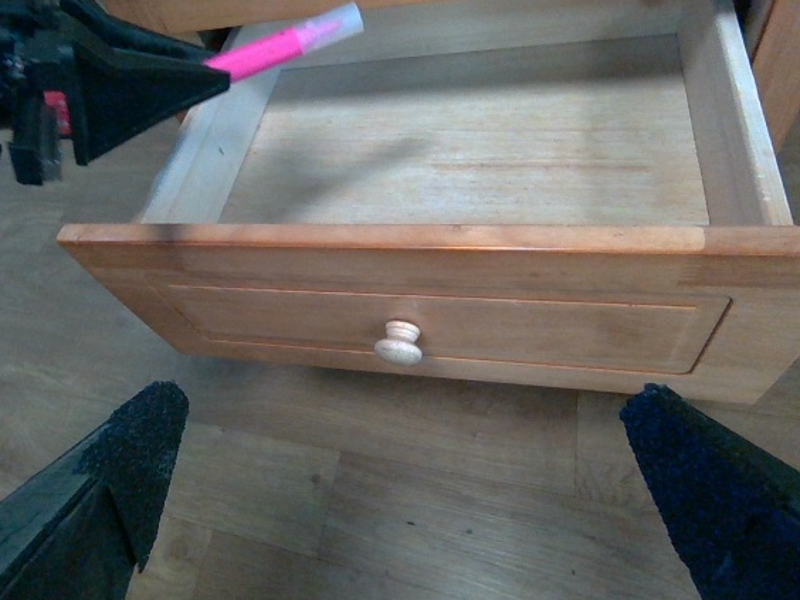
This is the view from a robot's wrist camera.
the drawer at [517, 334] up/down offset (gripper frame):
down: 10.6 centimeters
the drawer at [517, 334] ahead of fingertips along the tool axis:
16.3 centimeters
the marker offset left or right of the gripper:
left: 4.2 centimeters
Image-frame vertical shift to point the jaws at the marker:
up
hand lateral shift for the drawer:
right: 8.0 centimeters
